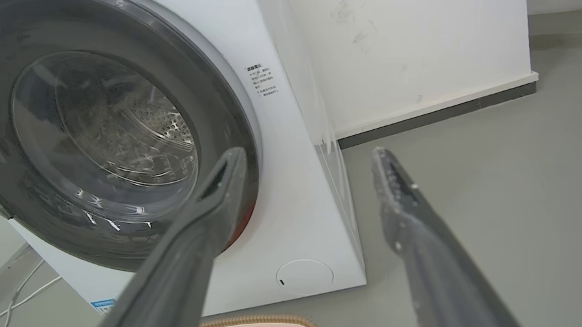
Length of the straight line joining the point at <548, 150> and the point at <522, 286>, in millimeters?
about 444 millimeters
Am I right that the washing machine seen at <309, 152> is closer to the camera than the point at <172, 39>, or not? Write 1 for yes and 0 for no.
0
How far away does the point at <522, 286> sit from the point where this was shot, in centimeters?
about 58.8 centimeters
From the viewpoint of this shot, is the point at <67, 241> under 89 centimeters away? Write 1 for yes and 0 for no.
1
